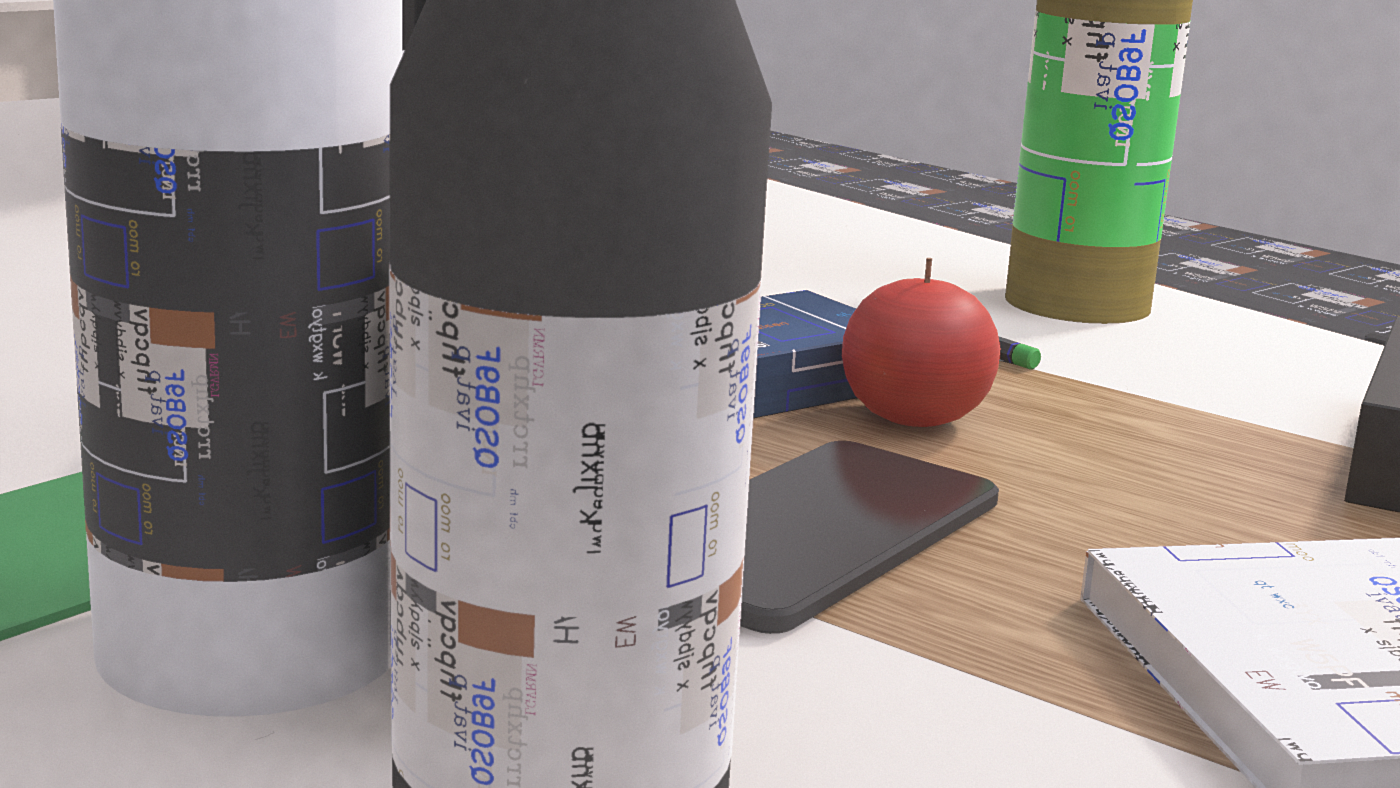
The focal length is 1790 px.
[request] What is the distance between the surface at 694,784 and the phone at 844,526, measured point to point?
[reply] Just about 24.3 centimetres.
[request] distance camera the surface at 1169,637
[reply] 53.0 centimetres or so.
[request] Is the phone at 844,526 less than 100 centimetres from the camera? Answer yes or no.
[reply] yes
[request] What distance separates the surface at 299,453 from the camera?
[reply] Somewhere near 47.0 centimetres.
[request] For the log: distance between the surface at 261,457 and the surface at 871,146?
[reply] Somewhere around 470.8 centimetres.
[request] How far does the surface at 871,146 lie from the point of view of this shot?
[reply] Its depth is about 508.0 centimetres.
